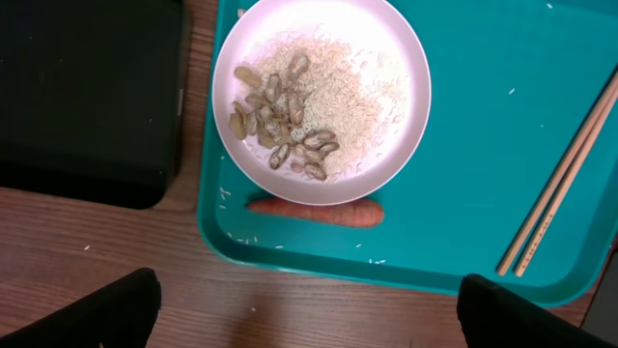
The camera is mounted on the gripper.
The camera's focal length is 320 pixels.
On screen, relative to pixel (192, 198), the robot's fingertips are lower.
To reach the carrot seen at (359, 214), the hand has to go right.
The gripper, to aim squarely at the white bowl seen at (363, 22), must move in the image up.
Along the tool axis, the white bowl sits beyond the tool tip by 22.7 centimeters.
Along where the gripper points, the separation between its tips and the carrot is 17.3 centimeters.
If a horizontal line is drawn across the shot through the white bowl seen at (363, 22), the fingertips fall below it.
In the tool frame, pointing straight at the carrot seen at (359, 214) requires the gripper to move down.
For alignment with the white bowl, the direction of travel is right.
